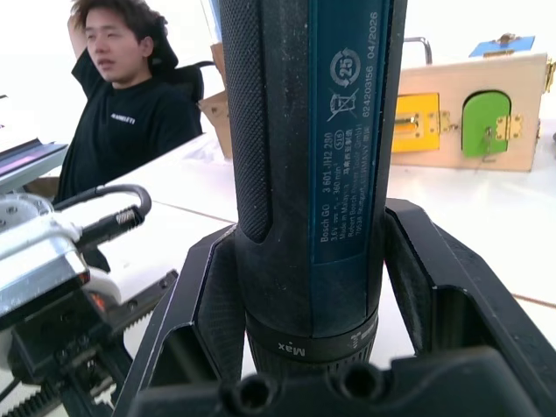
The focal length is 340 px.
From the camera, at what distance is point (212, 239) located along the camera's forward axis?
87mm

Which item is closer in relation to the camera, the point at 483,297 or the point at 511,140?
the point at 483,297

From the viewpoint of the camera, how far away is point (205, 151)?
24.59 inches

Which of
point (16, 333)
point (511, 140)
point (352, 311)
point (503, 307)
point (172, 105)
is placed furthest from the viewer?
point (172, 105)

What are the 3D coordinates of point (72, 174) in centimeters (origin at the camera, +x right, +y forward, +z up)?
(-61.0, 100.6, 10.0)

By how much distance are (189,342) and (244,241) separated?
0.025 meters

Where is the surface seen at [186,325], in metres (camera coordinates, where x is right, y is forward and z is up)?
(-0.016, 0.061, -0.021)

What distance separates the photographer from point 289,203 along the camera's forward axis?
6.7 cm

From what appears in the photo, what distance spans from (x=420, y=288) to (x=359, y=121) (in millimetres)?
33

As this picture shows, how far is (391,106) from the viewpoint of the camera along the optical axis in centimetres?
6.7

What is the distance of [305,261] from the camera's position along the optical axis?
72 mm

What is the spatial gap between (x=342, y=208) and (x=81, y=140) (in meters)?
1.104

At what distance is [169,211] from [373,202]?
393mm

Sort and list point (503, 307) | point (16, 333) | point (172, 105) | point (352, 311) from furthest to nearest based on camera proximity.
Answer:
point (172, 105), point (16, 333), point (352, 311), point (503, 307)

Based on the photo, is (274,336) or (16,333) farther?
(16,333)

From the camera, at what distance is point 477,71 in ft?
1.114

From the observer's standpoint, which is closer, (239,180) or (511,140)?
(239,180)

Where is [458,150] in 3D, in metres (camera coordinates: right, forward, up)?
(0.207, 0.389, 0.067)

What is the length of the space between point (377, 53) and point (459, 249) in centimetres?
4.2

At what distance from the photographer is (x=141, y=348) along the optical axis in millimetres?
62

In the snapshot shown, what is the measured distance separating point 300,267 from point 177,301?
1.02 inches

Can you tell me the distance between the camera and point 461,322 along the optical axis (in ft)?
0.198

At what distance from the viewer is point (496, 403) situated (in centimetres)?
4.3
